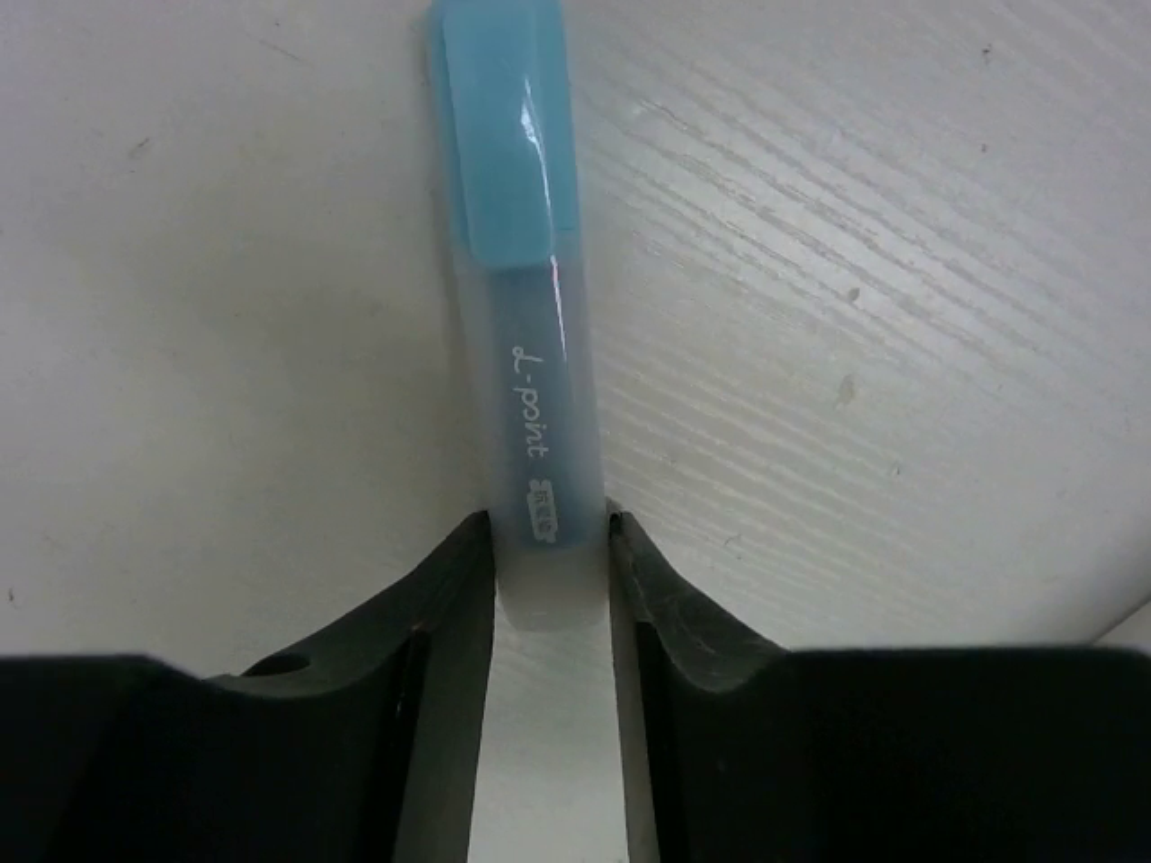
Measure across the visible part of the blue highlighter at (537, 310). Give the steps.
Physical span ≈ 2.4 cm
Endpoints: (460, 317), (587, 306)
Apparent span = √((587 - 460)² + (317 - 306)²) = 127 px
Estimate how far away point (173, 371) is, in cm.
14.2
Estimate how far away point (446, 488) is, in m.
0.15
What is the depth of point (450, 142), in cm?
12.2
